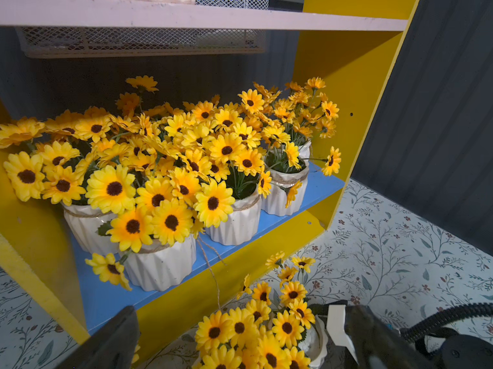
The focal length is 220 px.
width of the sunflower seen at column 22, row 166?
2.6 cm
distance camera the sunflower seen at column 22, row 166
(A) 18.2 cm
(B) 4.1 cm
(C) 8.6 cm
(A)
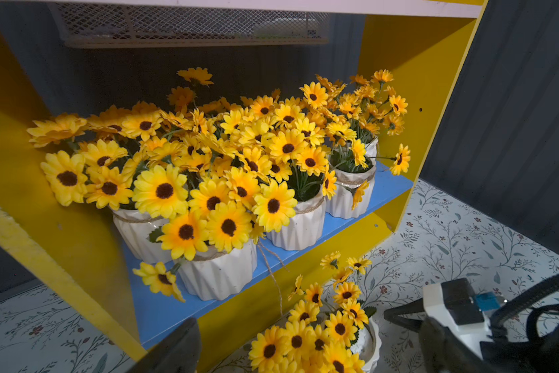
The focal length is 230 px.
distance camera the sunflower seen at column 160, row 194
(A) 33.2 cm
(B) 16.3 cm
(C) 67.6 cm
(D) 8.0 cm
(B)
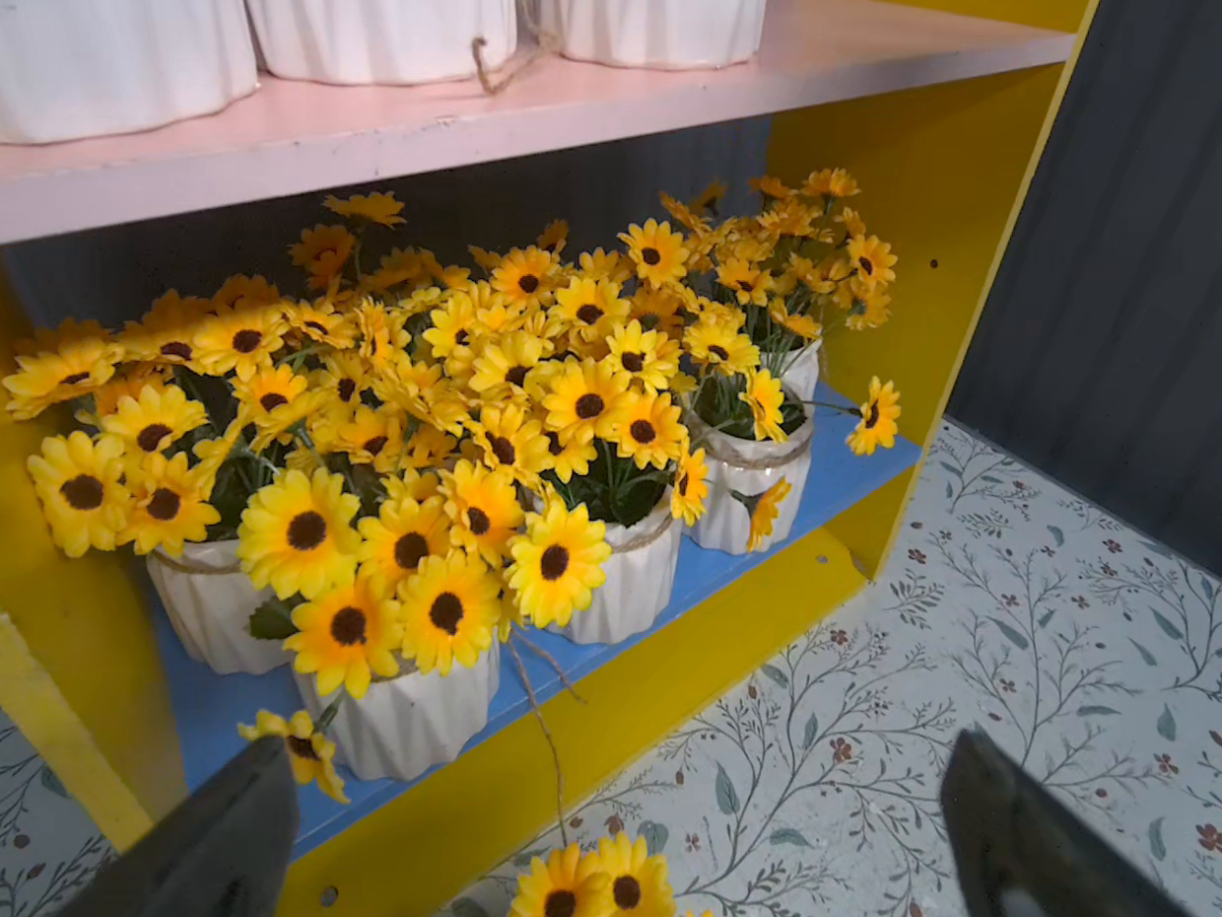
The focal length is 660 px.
distance camera the sunflower seen at column 297, row 520
(A) 5.4 cm
(B) 10.6 cm
(C) 41.9 cm
(D) 21.1 cm
(D)
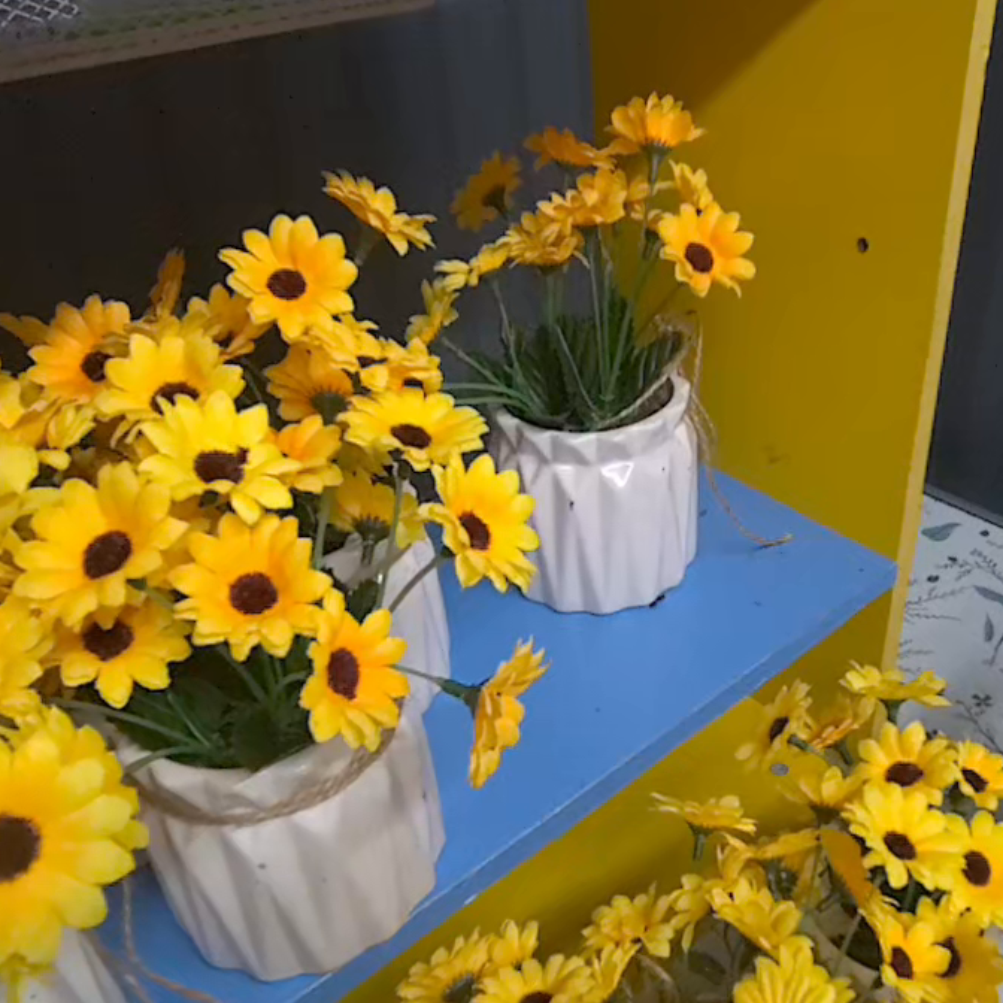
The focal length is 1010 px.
distance camera the neighbour pot seen at column 294, row 854
(A) 14.1 cm
(B) 27.8 cm
(B)
